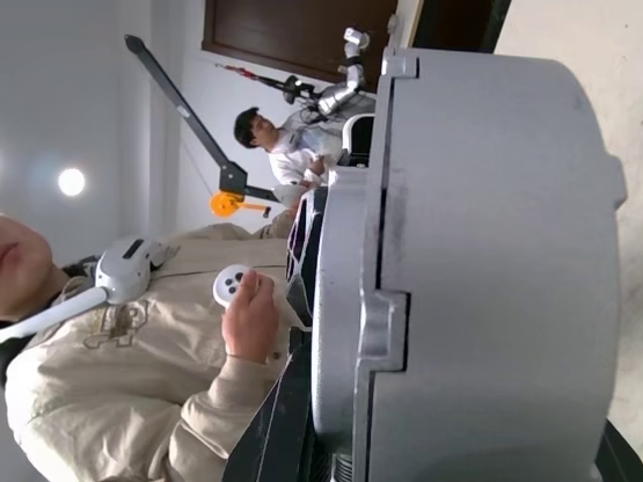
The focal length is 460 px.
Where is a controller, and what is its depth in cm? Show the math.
Position in the image: (236, 285)
Edge pixels: (216, 302), (237, 264)
Size in the image = √((237 − 216)² + (302 − 264)²) = 43 px
True size ≈ 5.9 cm
Distance = focal length × true size ÷ size in the image = 460 × 5.9 ÷ 43 = 63.1 cm
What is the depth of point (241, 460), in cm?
6.6
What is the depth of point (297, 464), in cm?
6.4
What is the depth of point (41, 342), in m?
0.622
